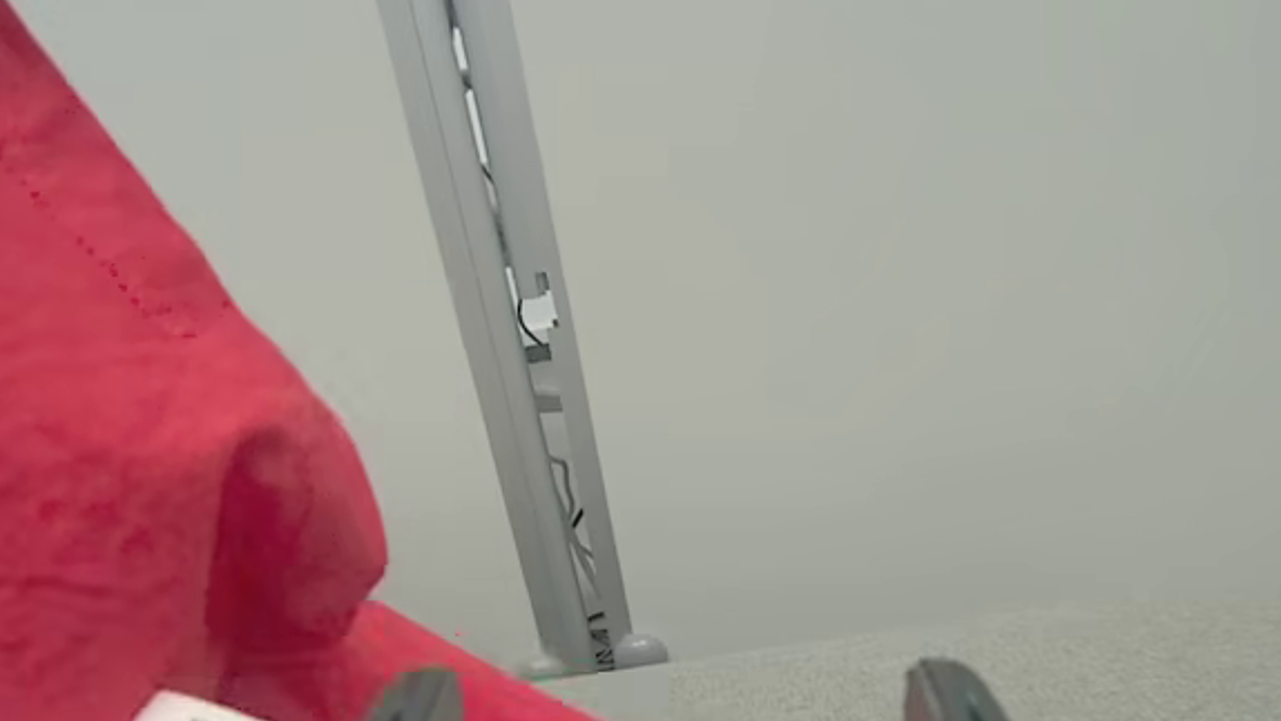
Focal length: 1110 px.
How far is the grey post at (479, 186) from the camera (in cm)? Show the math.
Real size ≈ 7.3 cm
Endpoints: (428, 199), (543, 172)
Size in pixels = √((543 − 428)² + (199 − 172)²) = 118 px
Distance = focal length × real size ÷ size in pixels = 1110 × 7.3 ÷ 118 = 68.7 cm
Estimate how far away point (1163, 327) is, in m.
0.71
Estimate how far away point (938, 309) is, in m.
0.71
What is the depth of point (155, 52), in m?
0.65
